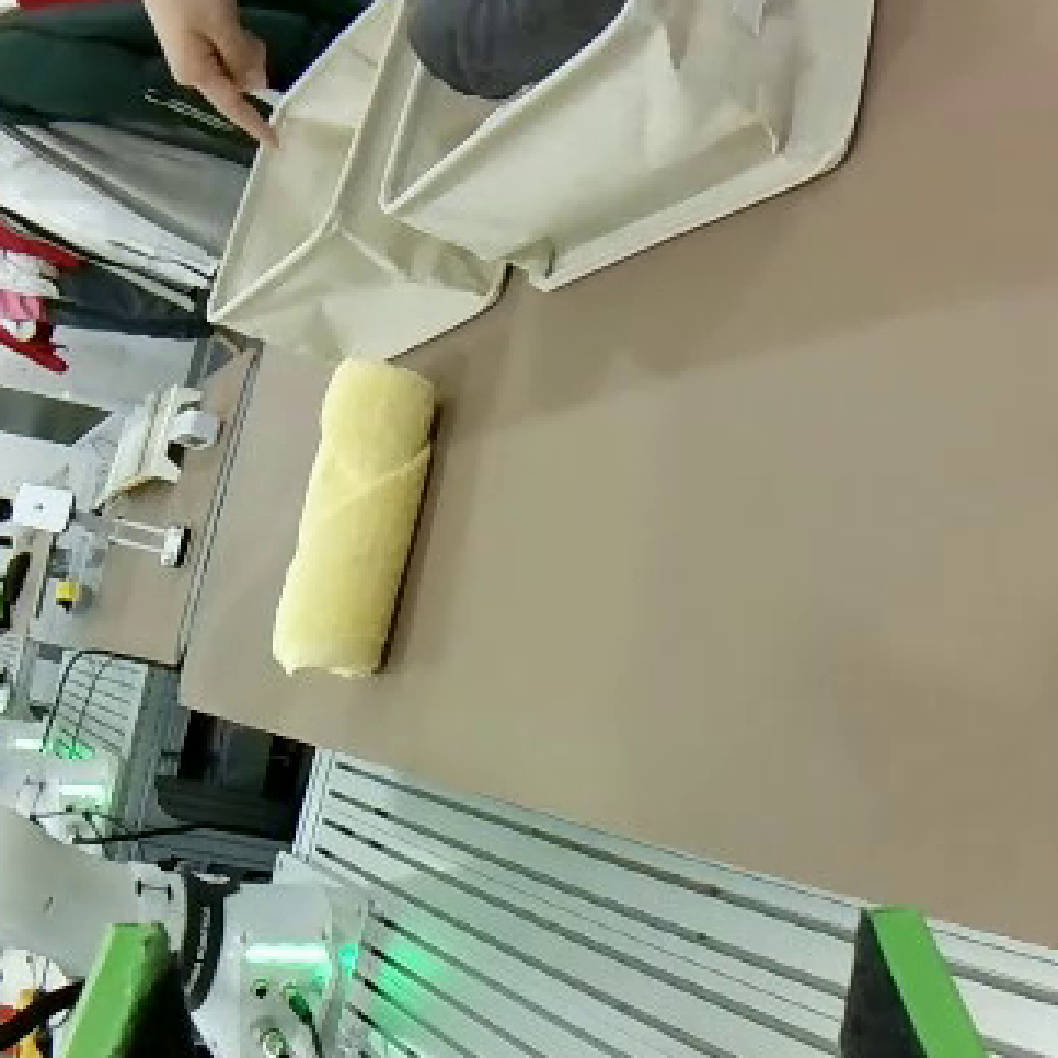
Quick one: depth of the yellow towel? (Unit: centimeters) -> That's 78.5 centimetres.
Please estimate the real-world length of the yellow towel, taking its longest visible dimension. (Unit: centimeters) -> It's 21.0 centimetres long.
To grasp the yellow towel, what opening width is needed? (Unit: centimeters) -> Something like 7.6 centimetres.
